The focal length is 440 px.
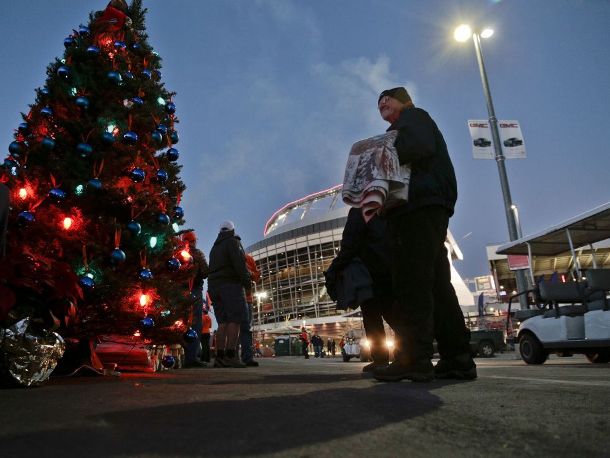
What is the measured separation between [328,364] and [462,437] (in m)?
7.13

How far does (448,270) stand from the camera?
9.33 feet

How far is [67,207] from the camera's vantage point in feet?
12.3

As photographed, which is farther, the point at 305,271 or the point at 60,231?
the point at 305,271

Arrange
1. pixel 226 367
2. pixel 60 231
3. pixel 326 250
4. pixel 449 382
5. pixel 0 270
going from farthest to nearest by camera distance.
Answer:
pixel 326 250
pixel 226 367
pixel 60 231
pixel 449 382
pixel 0 270

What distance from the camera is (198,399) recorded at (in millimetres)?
1546

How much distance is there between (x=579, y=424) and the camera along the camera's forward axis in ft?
3.60

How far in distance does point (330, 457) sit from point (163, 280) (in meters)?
3.61

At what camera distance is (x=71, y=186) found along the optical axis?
3.80 meters

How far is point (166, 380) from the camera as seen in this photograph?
9.45 feet

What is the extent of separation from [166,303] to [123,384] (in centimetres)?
166

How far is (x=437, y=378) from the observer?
283 cm

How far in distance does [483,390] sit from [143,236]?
10.4ft

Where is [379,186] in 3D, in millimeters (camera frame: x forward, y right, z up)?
(2415, 403, 229)

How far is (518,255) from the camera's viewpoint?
8.03 meters

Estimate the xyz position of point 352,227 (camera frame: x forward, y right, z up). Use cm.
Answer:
(420, 44, 1)

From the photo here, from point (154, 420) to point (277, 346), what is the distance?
28.3 metres

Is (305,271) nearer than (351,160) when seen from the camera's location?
No

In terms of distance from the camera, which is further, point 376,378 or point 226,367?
point 226,367

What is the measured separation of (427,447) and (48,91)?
455 cm

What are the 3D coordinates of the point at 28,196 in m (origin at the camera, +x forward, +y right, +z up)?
(3.62, -2.34, 0.28)

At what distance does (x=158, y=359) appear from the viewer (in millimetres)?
4774

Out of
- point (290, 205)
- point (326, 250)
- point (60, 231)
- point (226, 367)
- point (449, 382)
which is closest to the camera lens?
point (449, 382)
